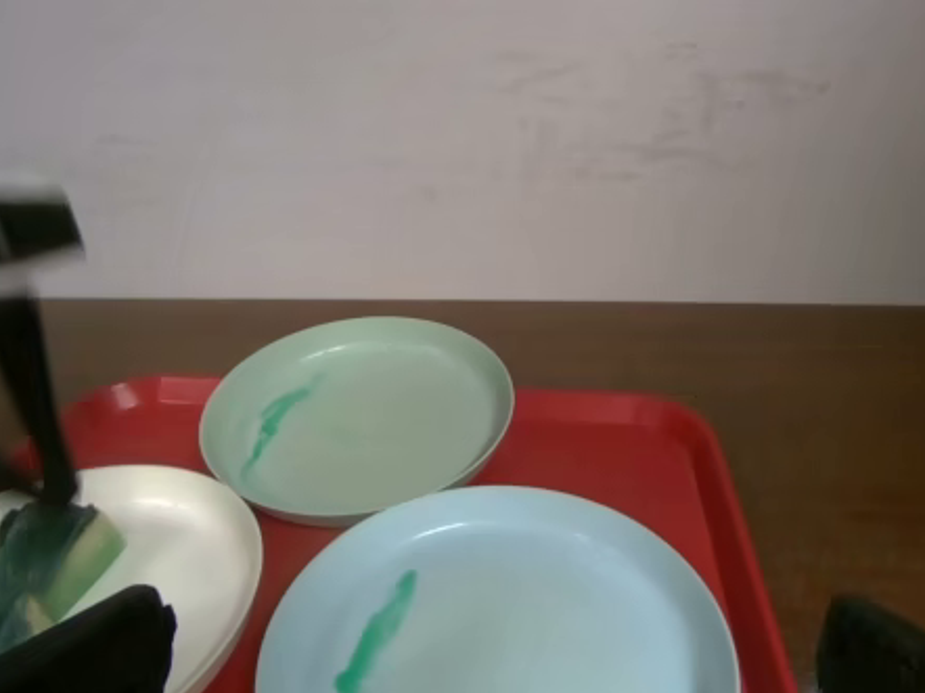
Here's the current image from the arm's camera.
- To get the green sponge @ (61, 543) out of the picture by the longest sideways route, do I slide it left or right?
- right
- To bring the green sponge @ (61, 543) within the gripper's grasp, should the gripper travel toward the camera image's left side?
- yes
